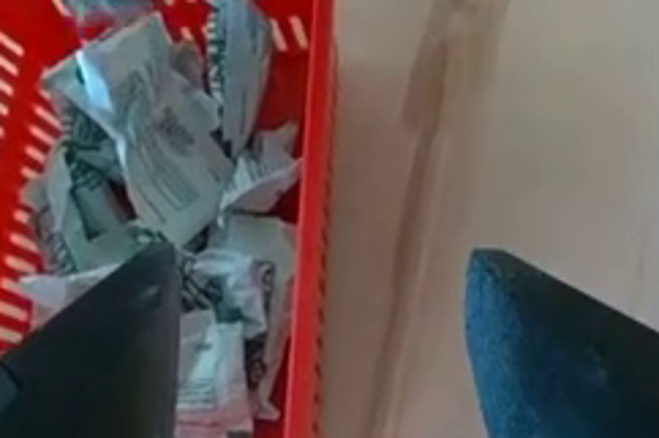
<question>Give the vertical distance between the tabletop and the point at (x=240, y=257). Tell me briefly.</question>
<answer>Measured up from the tabletop, the point at (x=240, y=257) is at 3 centimeters.</answer>
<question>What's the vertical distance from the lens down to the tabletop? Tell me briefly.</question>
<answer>The camera is 23 centimeters above the tabletop.</answer>
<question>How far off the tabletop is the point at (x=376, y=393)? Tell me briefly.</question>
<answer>Measured up from the tabletop, the point at (x=376, y=393) is at 0 centimeters.</answer>
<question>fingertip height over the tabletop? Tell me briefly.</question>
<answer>The fingertips are 13 centimeters off the tabletop.</answer>
